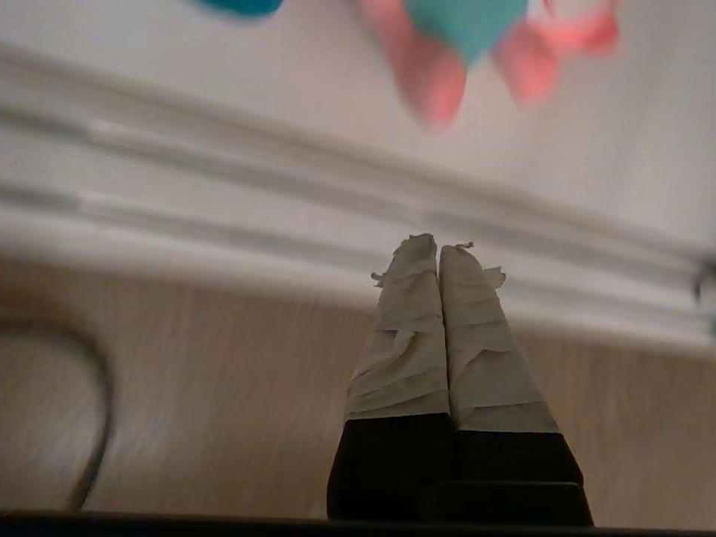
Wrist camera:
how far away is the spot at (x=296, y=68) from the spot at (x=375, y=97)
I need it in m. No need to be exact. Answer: 0.06 m.
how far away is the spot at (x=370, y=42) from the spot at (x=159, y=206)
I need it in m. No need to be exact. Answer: 0.18 m.
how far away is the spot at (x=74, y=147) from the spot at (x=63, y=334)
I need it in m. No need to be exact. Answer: 0.16 m.
